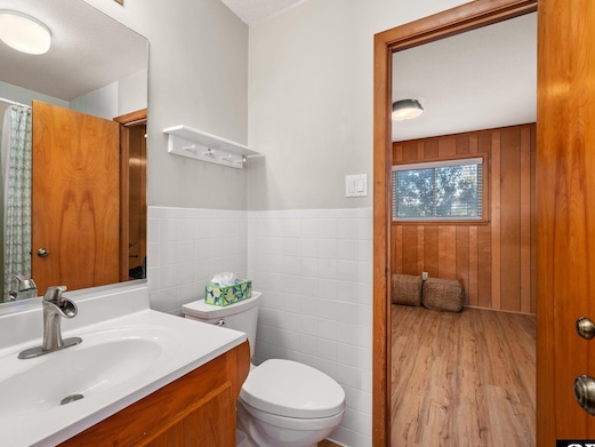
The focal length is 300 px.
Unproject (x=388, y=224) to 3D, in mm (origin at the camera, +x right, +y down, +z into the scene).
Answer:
(440, 5, 1503)

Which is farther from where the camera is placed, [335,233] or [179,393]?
[335,233]

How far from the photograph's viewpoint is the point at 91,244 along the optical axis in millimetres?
1064

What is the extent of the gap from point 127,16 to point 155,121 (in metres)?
0.42

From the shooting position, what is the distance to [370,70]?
4.97 feet

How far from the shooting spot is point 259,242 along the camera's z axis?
185 centimetres

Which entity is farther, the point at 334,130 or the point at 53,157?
the point at 334,130

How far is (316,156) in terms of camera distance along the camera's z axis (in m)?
1.67

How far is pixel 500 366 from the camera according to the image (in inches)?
99.9

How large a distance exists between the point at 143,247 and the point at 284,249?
0.79 m

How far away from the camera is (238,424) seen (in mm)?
1290

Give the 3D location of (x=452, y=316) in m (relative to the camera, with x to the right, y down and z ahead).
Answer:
(1.84, 1.11, 3.75)

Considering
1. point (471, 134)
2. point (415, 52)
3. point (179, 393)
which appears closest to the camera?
point (179, 393)

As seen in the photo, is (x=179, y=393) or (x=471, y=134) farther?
(x=471, y=134)

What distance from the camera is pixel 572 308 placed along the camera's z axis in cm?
79

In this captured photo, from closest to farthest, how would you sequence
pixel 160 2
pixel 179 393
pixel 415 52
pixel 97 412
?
pixel 97 412 < pixel 179 393 < pixel 160 2 < pixel 415 52

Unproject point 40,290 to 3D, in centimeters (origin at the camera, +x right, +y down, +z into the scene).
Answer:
(-83, 22, 90)

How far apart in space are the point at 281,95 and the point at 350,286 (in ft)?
3.80

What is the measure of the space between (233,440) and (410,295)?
353cm

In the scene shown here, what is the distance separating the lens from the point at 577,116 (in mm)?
756

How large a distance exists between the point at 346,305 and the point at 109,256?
113cm

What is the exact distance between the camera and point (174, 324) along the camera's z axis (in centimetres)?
104

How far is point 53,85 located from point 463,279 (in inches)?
177
